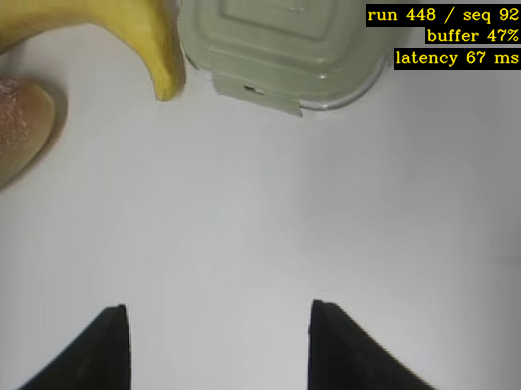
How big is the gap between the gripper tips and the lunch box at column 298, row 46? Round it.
6 inches
